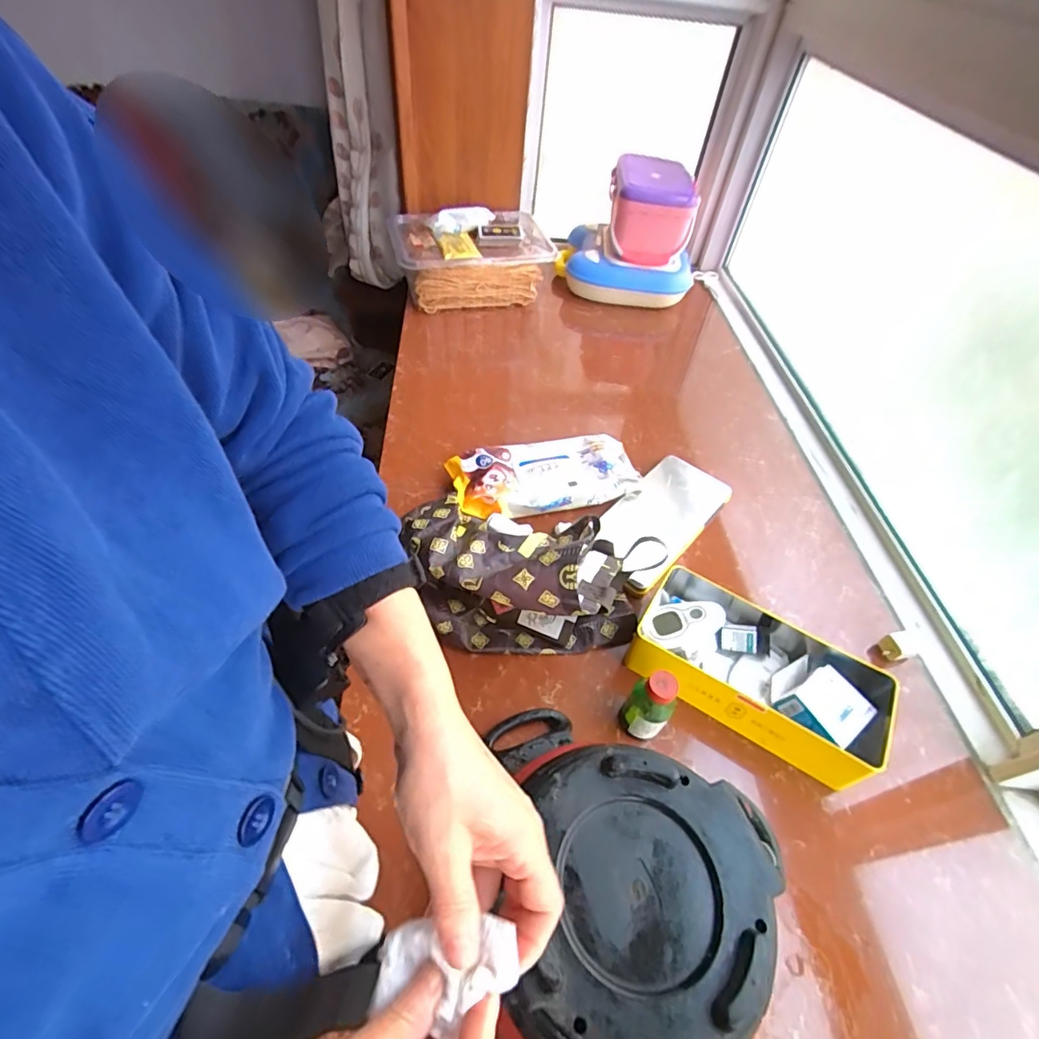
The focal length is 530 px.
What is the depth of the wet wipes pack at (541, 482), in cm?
79.8
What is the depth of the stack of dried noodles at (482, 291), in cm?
113.9
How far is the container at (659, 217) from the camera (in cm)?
118.2
